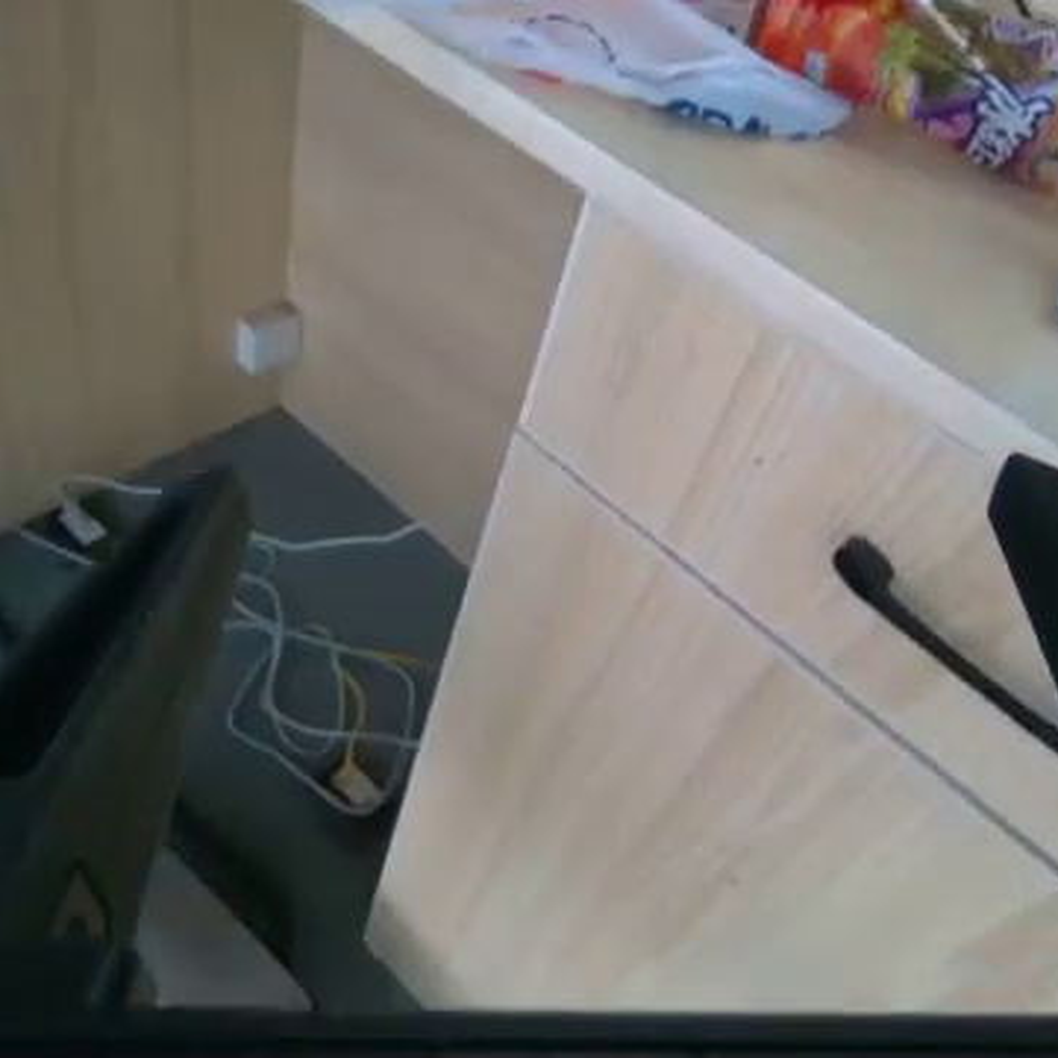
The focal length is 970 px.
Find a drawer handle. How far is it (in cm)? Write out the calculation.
Position in the image: (865, 568)
Edge pixels: (842, 547), (1055, 754)
Apparent span = √((1055 − 842)² + (754 − 547)²) = 297 px
Real span ≈ 11.0 cm
Distance from the camera = focal length × real span ÷ apparent span = 970 × 11.0 ÷ 297 = 35.9 cm
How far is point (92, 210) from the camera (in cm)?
121.6
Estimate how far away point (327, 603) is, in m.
1.394
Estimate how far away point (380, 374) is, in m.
1.403
